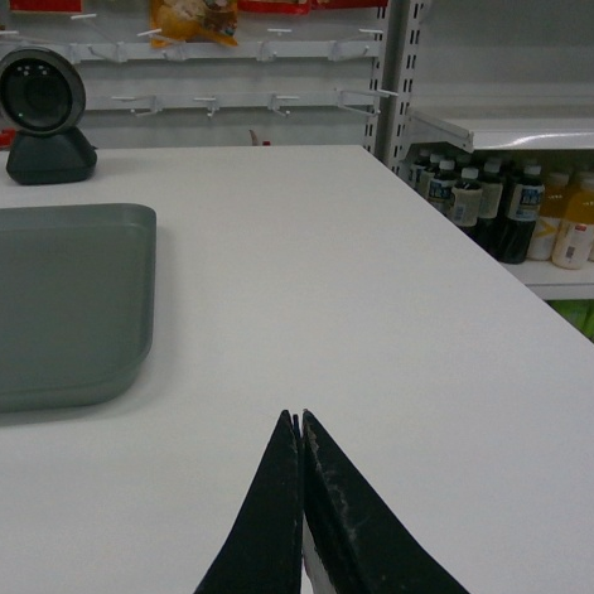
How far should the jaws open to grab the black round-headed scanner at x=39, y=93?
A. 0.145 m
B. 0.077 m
B
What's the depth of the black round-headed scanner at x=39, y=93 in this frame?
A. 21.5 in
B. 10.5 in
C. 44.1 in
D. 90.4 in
A
